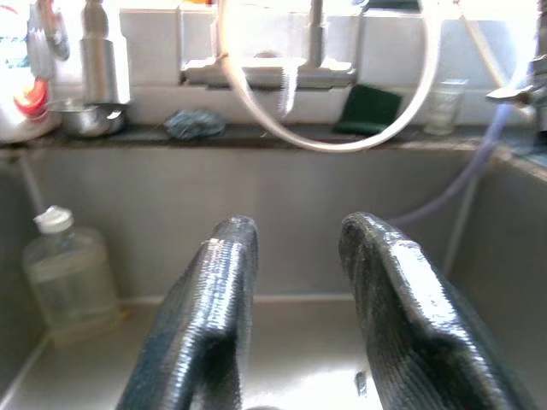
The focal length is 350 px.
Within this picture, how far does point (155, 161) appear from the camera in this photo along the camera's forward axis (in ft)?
1.253

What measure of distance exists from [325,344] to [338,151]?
0.232 metres

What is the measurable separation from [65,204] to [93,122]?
10.7 centimetres

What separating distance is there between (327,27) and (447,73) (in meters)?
0.158

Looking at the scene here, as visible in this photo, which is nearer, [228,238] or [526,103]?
[228,238]

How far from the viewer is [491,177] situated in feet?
1.240

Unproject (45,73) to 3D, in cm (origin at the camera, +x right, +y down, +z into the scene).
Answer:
(-25.8, -14.6, 37.7)

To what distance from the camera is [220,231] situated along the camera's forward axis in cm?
8.2

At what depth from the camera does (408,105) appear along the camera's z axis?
0.407 metres

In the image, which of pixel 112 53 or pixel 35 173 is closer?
pixel 112 53

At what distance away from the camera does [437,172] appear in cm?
40.2

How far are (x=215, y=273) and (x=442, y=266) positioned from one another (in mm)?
468

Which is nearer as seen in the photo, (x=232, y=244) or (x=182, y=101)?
(x=232, y=244)

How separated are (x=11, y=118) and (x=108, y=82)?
23.4 cm

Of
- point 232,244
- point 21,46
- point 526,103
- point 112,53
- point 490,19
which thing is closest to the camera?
point 232,244

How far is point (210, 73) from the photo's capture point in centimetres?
35.4

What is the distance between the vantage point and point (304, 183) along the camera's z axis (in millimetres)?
401

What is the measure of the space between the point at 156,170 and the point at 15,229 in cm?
15.8

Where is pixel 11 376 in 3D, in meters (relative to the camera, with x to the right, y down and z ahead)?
(-0.278, 0.180, 0.355)

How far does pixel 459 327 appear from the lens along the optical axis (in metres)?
0.056

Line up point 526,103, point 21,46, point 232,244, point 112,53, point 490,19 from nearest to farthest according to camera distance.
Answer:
point 232,244 → point 112,53 → point 526,103 → point 21,46 → point 490,19

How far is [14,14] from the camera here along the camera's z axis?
1.097ft

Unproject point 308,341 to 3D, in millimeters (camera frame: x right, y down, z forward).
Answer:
(39, 167, 417)
